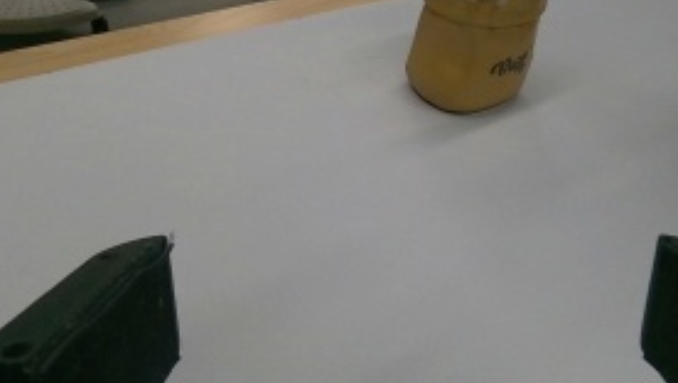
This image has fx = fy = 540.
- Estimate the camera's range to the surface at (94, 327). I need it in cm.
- Estimated at 6.7 cm.
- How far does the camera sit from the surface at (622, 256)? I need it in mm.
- Its depth is about 263 mm.
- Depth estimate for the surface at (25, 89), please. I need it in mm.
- Its depth is about 368 mm.
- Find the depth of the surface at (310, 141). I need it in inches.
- Its depth is about 13.1 in.
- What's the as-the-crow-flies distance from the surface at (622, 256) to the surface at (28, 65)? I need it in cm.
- Straight line: 44.8 cm.
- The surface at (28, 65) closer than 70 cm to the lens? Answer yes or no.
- Yes.
